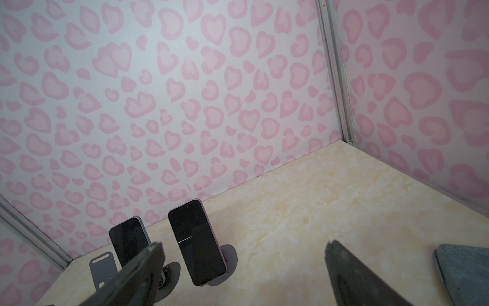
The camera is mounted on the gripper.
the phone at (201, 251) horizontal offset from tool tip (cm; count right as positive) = -7.8
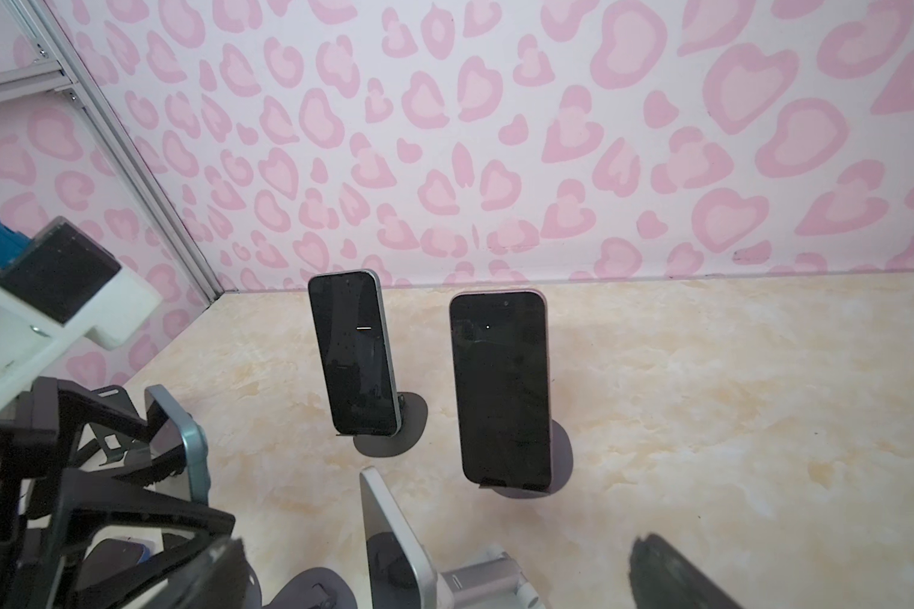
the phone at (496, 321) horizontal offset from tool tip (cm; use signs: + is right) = 4.7
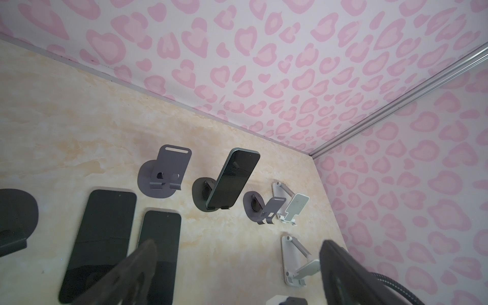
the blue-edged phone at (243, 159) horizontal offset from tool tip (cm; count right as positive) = 1.4
